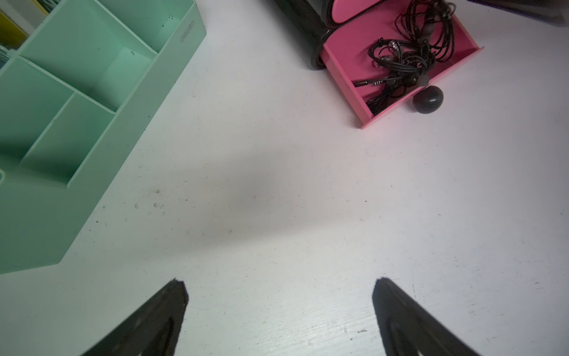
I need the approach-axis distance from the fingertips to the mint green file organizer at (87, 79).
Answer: Roughly 0.184 metres.
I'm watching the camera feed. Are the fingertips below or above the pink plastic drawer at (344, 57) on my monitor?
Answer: Below.
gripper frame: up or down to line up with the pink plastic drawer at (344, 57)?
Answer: Up.
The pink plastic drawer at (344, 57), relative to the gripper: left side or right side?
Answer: Right.
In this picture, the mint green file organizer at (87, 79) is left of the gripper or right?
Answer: Left.
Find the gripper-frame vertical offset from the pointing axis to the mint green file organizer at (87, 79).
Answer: Up: 0.077 metres.
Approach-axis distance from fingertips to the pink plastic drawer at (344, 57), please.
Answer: Roughly 0.248 metres.
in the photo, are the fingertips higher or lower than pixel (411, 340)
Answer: Higher.
